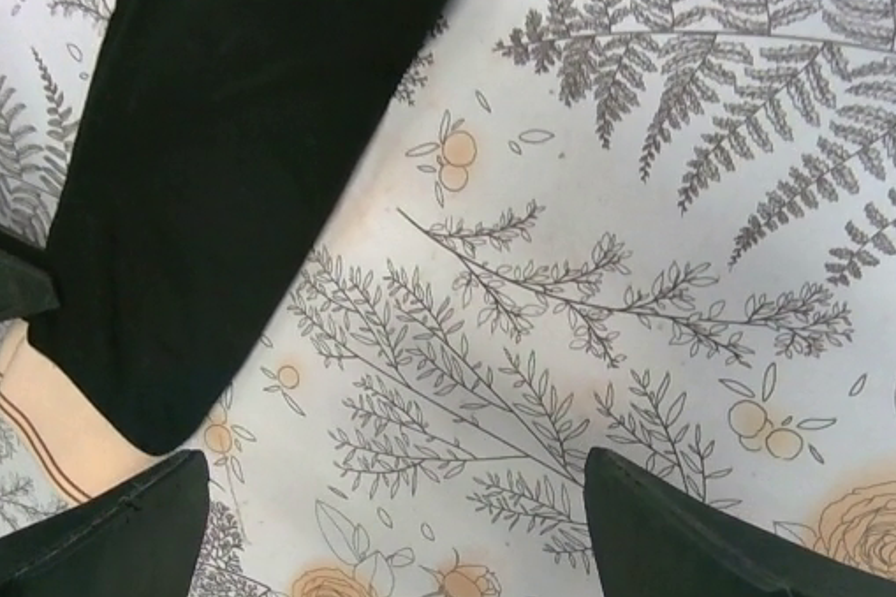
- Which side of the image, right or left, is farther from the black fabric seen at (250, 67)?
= right
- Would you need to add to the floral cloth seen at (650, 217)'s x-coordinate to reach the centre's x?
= no
